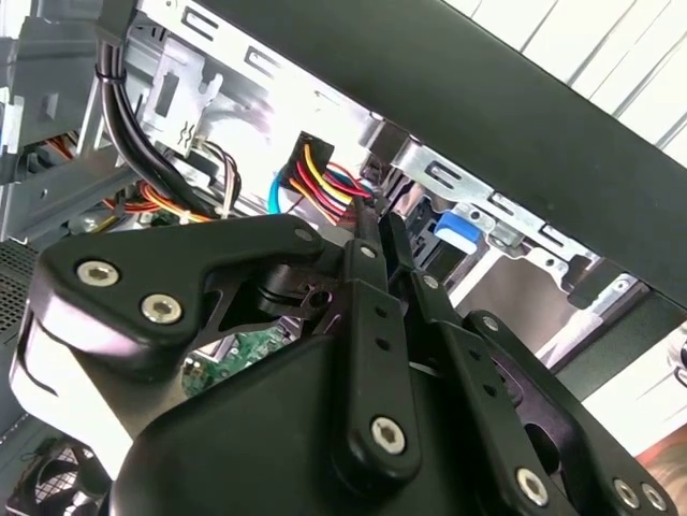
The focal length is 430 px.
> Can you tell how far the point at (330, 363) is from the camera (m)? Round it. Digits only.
0.08
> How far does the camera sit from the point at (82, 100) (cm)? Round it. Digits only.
27
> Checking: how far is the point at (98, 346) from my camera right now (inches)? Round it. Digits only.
3
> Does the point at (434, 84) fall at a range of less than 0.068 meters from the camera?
No.
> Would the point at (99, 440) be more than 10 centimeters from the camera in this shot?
No.
